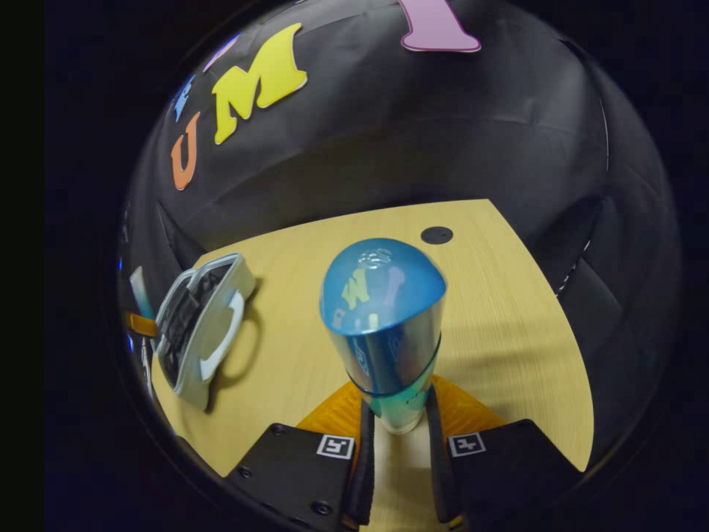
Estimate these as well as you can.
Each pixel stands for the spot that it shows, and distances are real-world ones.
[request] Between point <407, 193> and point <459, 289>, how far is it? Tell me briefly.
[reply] Around 0.370 m, point to point.
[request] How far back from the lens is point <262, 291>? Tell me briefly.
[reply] Depth: 0.428 m.
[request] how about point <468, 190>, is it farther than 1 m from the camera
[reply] nope
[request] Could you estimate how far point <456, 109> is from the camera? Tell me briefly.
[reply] 0.408 m.
